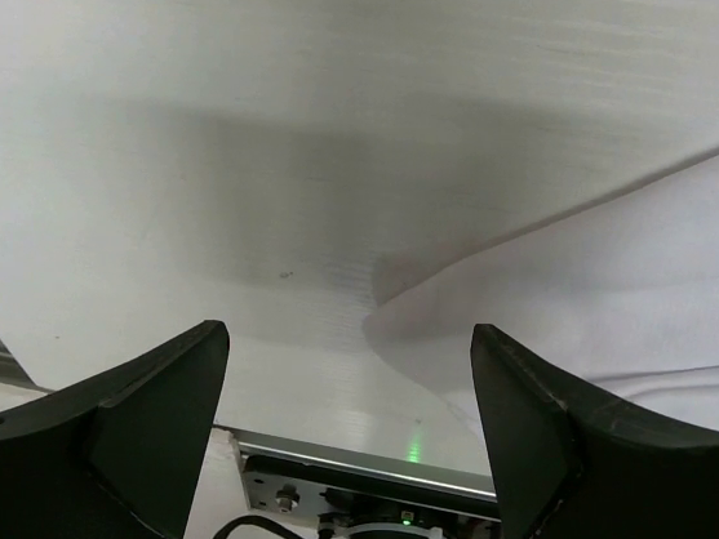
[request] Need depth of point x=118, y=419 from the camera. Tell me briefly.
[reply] It's roughly 0.087 m from the lens.
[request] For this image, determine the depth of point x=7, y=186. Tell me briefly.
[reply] Close to 0.174 m.
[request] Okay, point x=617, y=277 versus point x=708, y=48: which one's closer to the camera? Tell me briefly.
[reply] Point x=708, y=48 sits closer.
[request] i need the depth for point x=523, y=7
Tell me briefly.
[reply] Close to 0.105 m.
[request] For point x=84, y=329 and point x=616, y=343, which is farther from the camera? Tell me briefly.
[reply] The farther one is point x=84, y=329.
